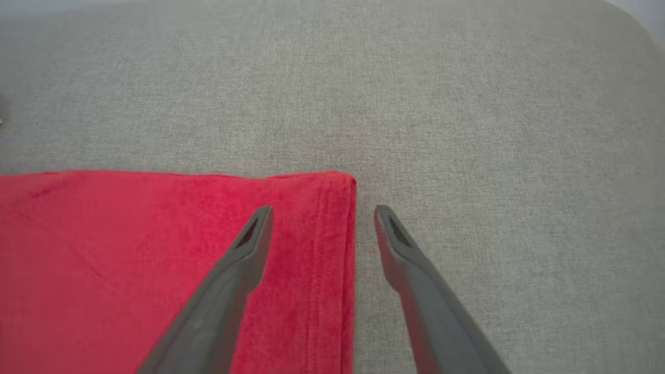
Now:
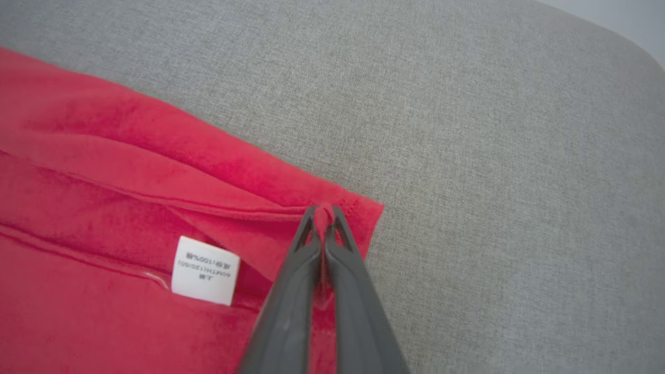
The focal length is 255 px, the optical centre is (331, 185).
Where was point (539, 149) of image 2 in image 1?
[513, 189]
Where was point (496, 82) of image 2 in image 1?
[450, 124]
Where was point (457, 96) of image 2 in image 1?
[412, 158]
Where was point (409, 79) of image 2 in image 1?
[357, 157]
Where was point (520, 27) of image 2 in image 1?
[465, 40]
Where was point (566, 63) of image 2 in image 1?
[524, 66]
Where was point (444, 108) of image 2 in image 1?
[401, 177]
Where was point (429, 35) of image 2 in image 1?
[368, 91]
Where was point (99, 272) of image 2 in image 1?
out of view
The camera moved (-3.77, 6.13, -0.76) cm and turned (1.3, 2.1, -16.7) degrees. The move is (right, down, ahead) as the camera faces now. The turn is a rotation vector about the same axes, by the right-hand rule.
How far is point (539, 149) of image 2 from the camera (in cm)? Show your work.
In image 1: (513, 189)
Lens distortion: small
Without the rotation = (513, 189) rotated by (-1.3, -2.1, 16.7) degrees = (490, 244)
Disparity in y = 244 - 149 = 95 px
Pixels from centre = 244 - 185 = 59 px
Depth = (focal length * move down - pixels from centre * move ahead) / disparity = (255 * 6.13 - 59 * (-0.76)) / 95 = (1563.15 - (-44.84)) / 95 = 1607.99 / 95 = 16.9 cm
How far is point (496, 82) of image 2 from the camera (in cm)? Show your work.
In image 1: (450, 124)
Lens distortion: small
Without the rotation = (450, 124) rotated by (-1.3, -2.1, 16.7) degrees = (450, 166)
Disparity in y = 166 - 82 = 84 px
Pixels from centre = 166 - 185 = -19 px
Depth = (focal length * move down - pixels from centre * move ahead) / disparity = (255 * 6.13 - (-19) * (-0.76)) / 84 = (1563.15 - 14.44) / 84 = 1548.71 / 84 = 18.4 cm
